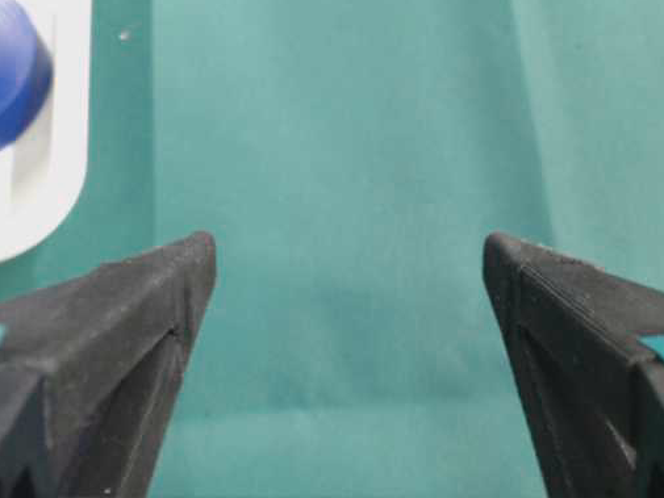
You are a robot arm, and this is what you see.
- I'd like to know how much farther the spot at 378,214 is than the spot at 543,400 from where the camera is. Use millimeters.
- ~170 mm
